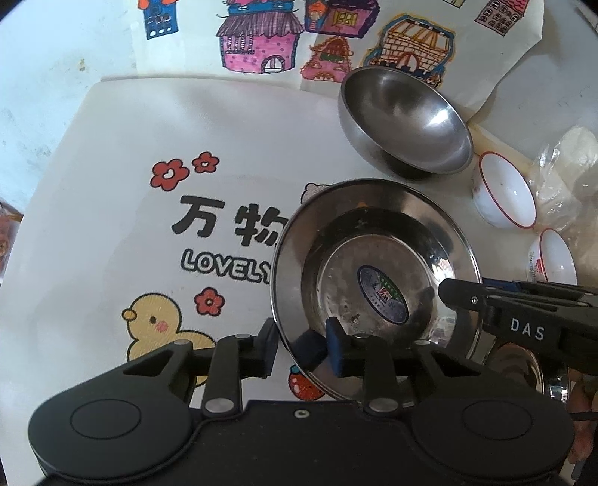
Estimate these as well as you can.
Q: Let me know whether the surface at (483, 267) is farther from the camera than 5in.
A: Yes
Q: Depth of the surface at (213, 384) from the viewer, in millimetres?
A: The camera is 67mm from the surface at (213, 384).
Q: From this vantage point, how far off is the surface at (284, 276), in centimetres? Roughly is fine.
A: About 17cm from the camera.
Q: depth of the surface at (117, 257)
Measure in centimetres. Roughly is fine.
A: Around 17cm.
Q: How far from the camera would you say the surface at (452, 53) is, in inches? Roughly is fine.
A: I'd say 7in.
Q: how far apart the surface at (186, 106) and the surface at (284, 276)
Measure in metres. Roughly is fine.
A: Estimated: 0.19m.
